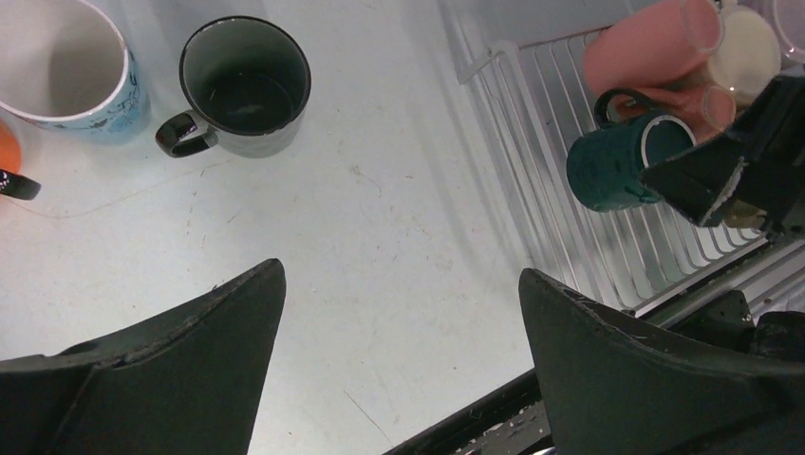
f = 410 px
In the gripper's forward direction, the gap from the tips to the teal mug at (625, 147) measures 20.5 cm.
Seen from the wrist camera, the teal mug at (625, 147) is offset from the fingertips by 19.9 cm to the right.
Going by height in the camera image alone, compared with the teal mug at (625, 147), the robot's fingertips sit lower.
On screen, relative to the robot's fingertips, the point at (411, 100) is higher.
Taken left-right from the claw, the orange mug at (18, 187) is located 25.1 cm to the left.
